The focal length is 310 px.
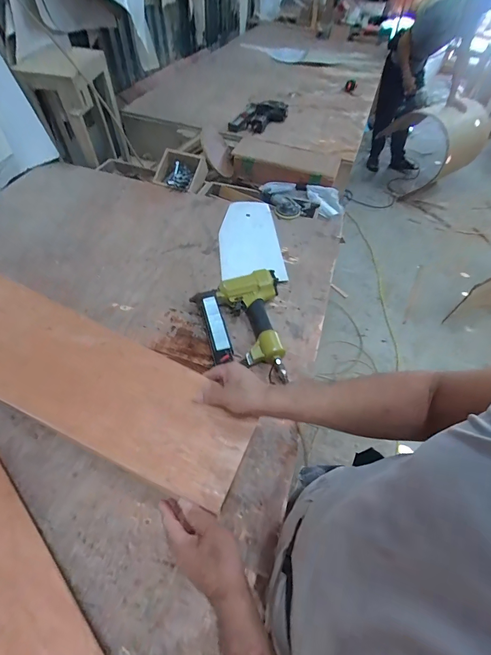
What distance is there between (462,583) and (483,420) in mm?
102

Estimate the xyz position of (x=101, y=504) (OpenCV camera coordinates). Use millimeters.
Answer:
(-262, 322, 572)

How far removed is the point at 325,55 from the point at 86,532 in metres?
2.802

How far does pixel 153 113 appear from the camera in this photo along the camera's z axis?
4.997 ft

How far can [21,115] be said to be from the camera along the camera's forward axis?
1055 mm

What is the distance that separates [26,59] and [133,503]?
53.21 inches

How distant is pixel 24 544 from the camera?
20.01 inches

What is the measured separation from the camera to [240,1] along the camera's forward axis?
2042 millimetres

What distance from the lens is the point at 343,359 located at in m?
1.623

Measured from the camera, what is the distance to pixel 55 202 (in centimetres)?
105.3

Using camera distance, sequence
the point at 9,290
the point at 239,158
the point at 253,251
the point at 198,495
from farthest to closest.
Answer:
the point at 239,158 > the point at 253,251 > the point at 9,290 > the point at 198,495

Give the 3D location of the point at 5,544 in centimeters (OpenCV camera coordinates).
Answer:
(-38.4, 34.8, 50.2)

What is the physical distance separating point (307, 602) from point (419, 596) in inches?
5.27

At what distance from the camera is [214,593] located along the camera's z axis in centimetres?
35.4

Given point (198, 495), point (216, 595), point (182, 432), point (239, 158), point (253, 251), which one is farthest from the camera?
point (239, 158)

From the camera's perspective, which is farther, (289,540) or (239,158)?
(239,158)

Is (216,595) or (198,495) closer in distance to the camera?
(216,595)

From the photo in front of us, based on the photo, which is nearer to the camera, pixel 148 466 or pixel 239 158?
pixel 148 466

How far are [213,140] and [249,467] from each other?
1.347 metres

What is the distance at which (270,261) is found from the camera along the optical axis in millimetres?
985

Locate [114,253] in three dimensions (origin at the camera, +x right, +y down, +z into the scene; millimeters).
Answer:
(-394, -222, 941)

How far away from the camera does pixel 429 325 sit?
181.2 centimetres

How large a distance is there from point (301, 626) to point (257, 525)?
30.4cm
